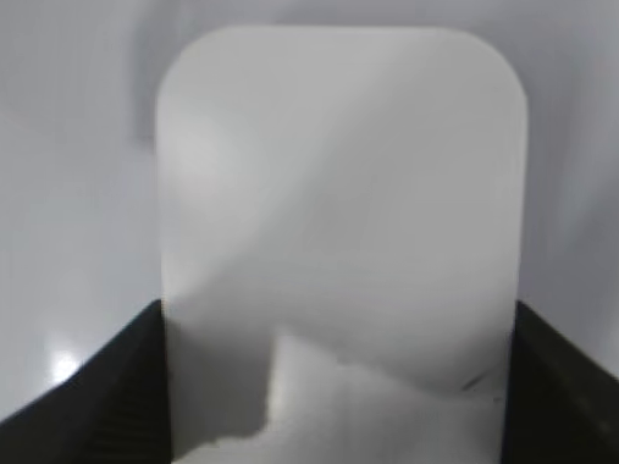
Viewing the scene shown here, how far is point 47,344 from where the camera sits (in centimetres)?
14.4

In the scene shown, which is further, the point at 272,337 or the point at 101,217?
the point at 101,217

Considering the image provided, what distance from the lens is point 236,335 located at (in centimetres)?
10.4

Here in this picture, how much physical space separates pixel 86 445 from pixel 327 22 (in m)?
0.086

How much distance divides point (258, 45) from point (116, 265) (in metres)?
0.067

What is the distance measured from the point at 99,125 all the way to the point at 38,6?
2.5cm

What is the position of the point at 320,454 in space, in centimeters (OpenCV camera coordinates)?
(0.2, 3.9, 10.7)

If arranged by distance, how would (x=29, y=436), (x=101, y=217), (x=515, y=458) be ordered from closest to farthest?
(x=29, y=436), (x=515, y=458), (x=101, y=217)

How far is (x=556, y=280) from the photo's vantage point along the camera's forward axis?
0.438ft

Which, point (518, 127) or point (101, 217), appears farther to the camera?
point (101, 217)

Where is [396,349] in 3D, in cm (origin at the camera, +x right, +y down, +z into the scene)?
(1.5, 2.0, 10.2)

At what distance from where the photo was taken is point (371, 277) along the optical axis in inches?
3.90

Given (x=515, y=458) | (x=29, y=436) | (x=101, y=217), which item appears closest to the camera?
(x=29, y=436)

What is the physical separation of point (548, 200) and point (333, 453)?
69 millimetres

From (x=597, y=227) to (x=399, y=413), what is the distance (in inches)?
2.46

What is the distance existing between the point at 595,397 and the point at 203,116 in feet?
0.230

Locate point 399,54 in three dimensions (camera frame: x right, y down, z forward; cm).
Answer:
(1.4, -2.8, 9.1)

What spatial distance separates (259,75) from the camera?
93 mm

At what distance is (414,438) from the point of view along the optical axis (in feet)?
0.346

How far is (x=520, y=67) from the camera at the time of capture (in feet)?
0.390

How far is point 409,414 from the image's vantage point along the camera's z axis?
10.4cm

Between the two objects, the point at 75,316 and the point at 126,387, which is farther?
the point at 75,316

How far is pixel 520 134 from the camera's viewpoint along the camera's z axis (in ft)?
0.307
